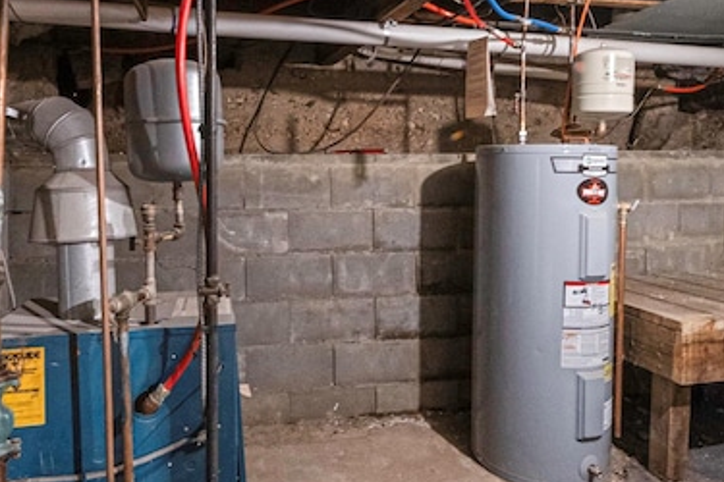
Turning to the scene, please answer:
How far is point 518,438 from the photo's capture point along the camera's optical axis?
216cm

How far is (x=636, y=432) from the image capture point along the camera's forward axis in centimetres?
265

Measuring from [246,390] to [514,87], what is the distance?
213 cm

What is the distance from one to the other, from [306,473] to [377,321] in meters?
0.77

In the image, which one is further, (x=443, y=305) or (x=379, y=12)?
(x=443, y=305)

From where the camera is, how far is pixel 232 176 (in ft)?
8.12

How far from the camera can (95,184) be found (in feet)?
4.48

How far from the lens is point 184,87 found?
1.28m

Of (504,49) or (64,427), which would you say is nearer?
(64,427)

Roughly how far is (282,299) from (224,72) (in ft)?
3.46

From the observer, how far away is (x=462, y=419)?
2.75m

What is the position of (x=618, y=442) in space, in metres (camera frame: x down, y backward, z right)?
(0.83, -2.57, 1.04)

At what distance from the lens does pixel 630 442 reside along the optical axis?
2562 millimetres

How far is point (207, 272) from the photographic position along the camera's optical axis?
1309 millimetres

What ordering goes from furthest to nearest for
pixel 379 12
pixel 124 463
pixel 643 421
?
pixel 643 421
pixel 379 12
pixel 124 463

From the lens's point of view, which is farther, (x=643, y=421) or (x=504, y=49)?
(x=643, y=421)

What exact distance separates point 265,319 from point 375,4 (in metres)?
1.31

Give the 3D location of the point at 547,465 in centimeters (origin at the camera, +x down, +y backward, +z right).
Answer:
(77, -213, 63)

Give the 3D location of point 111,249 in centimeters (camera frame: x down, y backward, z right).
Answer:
(2, -154, -67)

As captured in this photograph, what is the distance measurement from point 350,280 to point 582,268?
0.97 meters

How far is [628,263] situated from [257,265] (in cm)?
180

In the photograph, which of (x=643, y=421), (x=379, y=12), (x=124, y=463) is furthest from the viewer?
(x=643, y=421)

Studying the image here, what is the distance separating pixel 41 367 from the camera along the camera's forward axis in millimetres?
1306
